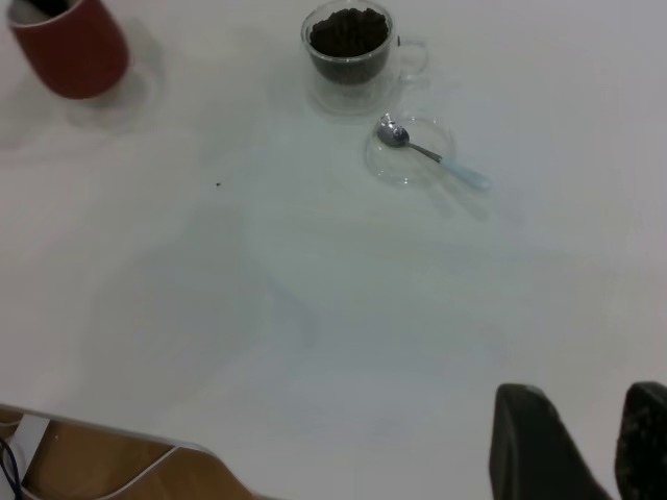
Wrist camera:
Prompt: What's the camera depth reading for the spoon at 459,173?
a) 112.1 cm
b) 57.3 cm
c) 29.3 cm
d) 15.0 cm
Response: b

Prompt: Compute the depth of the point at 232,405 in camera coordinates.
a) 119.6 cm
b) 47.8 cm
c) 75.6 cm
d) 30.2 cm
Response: b

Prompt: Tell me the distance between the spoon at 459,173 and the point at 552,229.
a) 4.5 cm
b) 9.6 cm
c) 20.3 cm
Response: b

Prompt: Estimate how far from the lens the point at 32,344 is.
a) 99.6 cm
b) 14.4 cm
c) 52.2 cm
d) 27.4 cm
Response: c

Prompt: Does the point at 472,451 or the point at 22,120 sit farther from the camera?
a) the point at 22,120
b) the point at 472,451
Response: a

